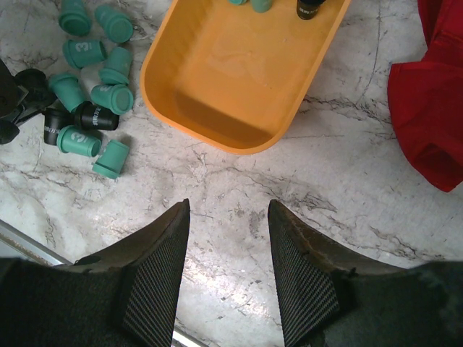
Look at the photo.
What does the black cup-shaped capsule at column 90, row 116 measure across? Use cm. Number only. 2.8
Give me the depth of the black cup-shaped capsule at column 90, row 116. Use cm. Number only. 33.7
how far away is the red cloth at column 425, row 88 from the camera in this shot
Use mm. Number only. 295
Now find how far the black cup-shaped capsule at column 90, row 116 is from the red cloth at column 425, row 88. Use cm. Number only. 37.4
